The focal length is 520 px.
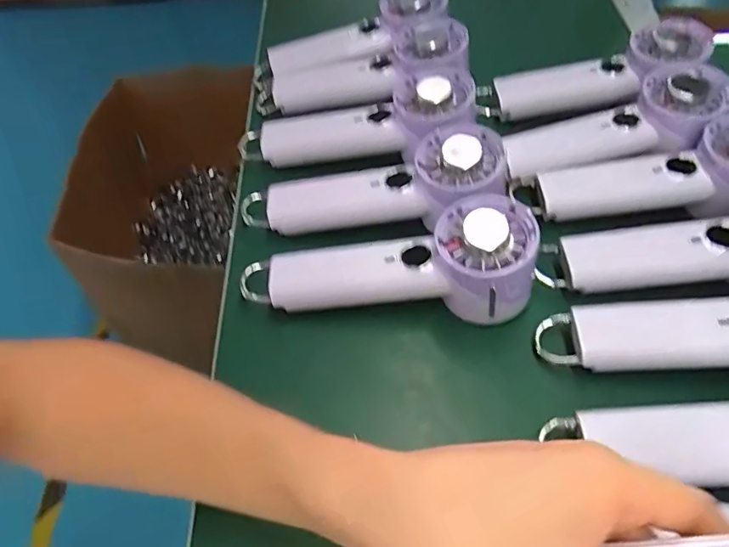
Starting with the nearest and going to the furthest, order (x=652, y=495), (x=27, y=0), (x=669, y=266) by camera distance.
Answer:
(x=652, y=495), (x=669, y=266), (x=27, y=0)

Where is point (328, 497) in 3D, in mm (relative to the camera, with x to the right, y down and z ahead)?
(-13, 81, 189)

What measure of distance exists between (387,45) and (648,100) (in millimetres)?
222

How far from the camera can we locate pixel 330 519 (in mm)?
187

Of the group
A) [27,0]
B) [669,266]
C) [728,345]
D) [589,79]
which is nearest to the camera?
[728,345]

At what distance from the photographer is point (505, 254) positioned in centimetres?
31.8

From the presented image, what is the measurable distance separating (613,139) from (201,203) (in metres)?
0.911

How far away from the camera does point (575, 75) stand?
0.455 m

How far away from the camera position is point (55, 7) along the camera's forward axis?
1665mm

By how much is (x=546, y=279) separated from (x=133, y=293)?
0.600m

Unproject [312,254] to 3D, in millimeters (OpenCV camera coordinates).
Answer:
(-36, -13, 360)

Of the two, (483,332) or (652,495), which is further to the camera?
(483,332)

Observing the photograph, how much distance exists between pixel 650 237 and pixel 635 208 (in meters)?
0.042

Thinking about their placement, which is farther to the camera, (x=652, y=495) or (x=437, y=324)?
(x=437, y=324)

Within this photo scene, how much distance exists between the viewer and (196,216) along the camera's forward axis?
1.135m

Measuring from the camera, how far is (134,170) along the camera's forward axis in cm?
116.7

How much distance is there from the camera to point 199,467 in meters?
0.248

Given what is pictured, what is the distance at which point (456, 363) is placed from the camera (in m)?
0.356

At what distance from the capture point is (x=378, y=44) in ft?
1.547

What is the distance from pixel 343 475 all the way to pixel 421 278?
16.4 cm

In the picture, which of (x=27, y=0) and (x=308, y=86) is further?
(x=27, y=0)

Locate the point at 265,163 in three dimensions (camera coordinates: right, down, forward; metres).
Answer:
(-0.083, -0.092, 0.437)

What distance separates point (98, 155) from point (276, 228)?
0.920 metres
